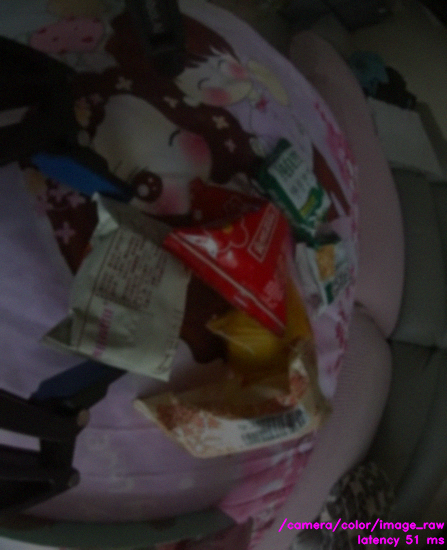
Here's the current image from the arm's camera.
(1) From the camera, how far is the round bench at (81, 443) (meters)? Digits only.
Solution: 0.086
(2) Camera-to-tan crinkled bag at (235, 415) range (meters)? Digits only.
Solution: 0.096
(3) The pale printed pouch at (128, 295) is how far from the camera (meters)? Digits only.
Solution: 0.088
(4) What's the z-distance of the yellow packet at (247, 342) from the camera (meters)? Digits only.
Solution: 0.120
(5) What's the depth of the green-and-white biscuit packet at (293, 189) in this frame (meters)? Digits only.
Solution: 0.164
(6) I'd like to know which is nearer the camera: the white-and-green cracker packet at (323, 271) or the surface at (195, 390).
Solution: surface at (195, 390)
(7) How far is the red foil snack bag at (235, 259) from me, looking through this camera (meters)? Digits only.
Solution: 0.097
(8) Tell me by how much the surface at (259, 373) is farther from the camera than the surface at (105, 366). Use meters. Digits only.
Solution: 0.033
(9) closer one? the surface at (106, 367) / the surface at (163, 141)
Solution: surface at (106, 367)
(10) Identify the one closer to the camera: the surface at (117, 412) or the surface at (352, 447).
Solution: surface at (117, 412)
